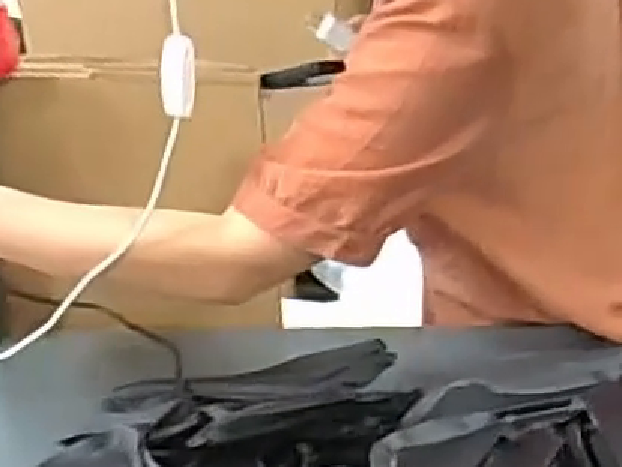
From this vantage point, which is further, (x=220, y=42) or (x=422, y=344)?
(x=220, y=42)

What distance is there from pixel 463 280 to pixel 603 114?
21.7 centimetres

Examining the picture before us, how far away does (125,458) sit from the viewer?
0.748 meters

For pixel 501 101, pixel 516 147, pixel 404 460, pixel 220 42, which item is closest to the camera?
pixel 404 460

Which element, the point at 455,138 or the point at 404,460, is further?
the point at 455,138

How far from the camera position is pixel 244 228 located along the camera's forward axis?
29.92 inches

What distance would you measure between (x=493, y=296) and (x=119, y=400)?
38.6 cm

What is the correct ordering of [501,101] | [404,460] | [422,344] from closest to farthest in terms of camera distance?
1. [404,460]
2. [501,101]
3. [422,344]

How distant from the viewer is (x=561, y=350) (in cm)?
103.9

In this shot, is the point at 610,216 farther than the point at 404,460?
Yes

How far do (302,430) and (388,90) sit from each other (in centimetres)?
27.7

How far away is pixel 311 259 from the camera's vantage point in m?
0.764

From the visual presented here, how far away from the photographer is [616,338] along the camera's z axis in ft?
3.180

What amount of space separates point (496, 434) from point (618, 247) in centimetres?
38.7

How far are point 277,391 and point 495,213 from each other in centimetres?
29.5

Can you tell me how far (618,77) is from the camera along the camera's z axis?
88.4 cm

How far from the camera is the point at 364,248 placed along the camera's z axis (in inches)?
30.08

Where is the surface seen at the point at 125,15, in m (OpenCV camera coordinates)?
(-0.475, -0.570, 2.654)

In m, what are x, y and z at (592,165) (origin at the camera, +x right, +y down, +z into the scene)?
(0.282, -0.069, 0.927)

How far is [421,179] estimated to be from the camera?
2.471ft

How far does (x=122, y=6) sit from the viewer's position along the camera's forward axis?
8.693ft

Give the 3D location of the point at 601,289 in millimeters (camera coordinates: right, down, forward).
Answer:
(300, 57, 949)

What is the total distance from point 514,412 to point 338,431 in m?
0.160
